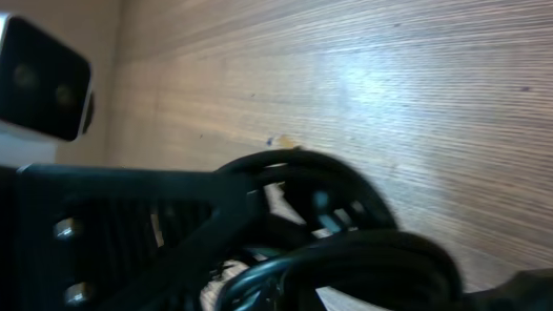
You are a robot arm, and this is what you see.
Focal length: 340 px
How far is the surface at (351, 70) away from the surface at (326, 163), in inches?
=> Roughly 8.2 inches
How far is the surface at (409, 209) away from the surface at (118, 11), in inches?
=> Roughly 30.7 inches
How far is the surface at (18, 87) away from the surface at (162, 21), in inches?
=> Roughly 20.9 inches
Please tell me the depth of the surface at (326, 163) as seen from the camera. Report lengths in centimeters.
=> Roughly 11.4 centimeters
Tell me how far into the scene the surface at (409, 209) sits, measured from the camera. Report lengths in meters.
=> Roughly 0.252 meters
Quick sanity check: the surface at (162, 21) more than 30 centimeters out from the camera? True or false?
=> True
